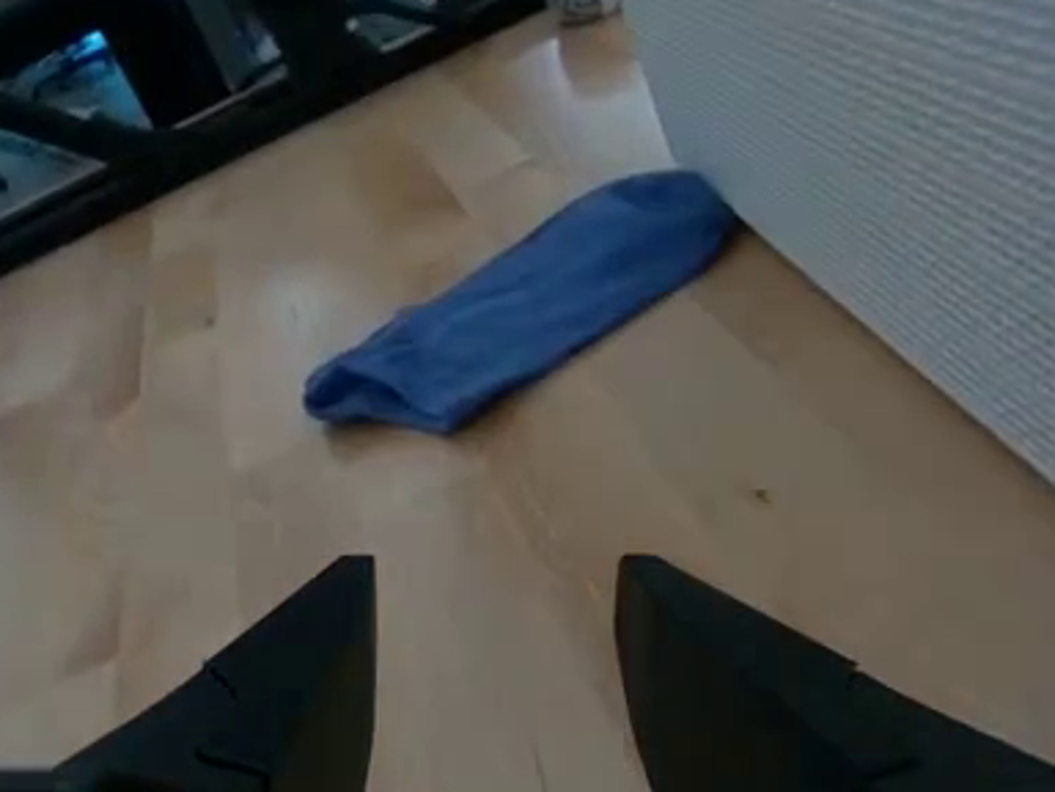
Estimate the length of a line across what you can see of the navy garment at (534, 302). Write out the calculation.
Real span ≈ 16.6 cm
Edges: (348, 422), (711, 190)
Span in the image = √((711 − 348)² + (422 − 190)²) = 431 px
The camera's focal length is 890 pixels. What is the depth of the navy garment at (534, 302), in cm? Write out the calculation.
Depth = focal length × real span / span in the image = 890 × 16.6 / 431 = 34.3 cm
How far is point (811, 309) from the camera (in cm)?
28.2
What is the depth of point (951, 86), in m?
0.173
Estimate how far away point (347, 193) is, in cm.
51.5
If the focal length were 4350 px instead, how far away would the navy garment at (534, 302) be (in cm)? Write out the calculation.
Depth = focal length × real span / span in the image = 4350 × 16.6 / 431 = 167.5 cm
